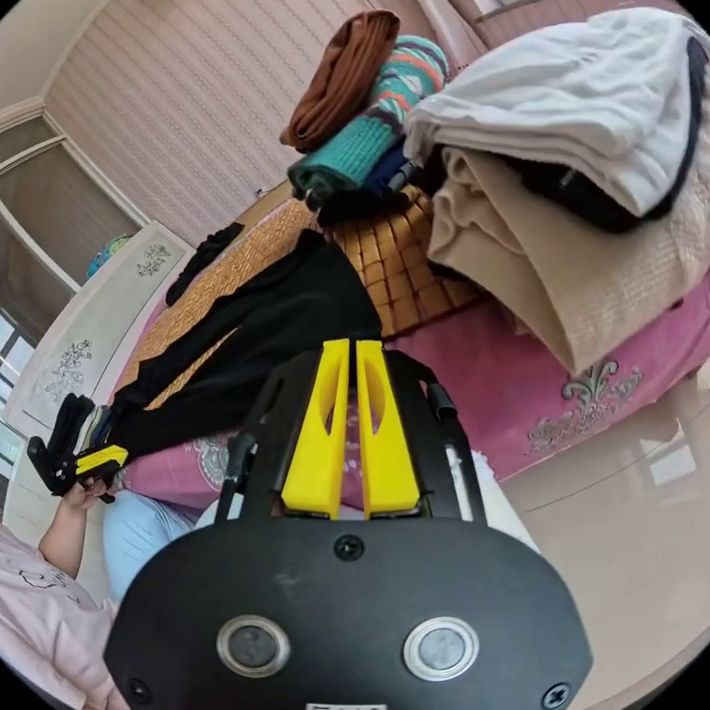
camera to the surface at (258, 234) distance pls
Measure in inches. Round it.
31 in
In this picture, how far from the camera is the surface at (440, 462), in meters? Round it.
0.07 m
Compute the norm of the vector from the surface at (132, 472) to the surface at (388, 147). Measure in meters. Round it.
0.74 m
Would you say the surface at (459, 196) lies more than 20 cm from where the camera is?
no
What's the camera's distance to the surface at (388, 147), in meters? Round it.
0.27 m
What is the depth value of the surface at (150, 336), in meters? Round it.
1.06 m
